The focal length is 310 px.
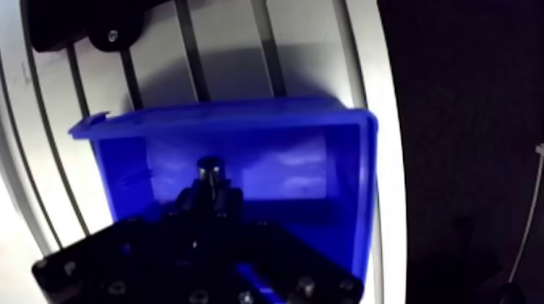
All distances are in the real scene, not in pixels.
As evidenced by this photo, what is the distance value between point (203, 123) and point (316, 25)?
101 mm

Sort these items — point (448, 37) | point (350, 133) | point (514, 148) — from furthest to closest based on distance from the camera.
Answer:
point (514, 148) > point (448, 37) > point (350, 133)

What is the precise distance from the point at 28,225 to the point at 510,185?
1.611m

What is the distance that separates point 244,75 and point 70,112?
0.148m

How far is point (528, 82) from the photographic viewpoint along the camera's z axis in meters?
0.945

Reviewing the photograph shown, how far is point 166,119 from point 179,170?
0.071 metres

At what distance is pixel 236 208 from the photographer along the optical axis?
0.481 feet

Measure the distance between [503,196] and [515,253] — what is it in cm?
41.9

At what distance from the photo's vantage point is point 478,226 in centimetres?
117.7

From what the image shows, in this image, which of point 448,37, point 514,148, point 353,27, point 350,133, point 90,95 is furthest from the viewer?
point 514,148

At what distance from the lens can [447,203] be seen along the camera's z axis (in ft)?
3.765

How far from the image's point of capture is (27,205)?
0.249m

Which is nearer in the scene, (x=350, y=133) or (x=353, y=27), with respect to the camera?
(x=350, y=133)

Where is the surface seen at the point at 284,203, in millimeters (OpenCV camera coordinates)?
(11, 30, 218)

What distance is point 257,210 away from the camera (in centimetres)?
22.2

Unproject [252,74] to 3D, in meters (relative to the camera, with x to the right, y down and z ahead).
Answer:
(-0.011, -0.055, 0.193)

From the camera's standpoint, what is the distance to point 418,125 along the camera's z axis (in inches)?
41.51

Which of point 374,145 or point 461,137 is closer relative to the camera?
point 374,145

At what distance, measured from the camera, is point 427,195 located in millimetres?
1140

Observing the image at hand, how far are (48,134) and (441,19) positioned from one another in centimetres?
117.9

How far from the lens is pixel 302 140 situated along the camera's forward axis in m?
0.202

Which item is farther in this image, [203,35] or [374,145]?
[203,35]

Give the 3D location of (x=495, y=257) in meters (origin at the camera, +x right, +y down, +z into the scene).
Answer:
(1.175, 0.503, 1.231)
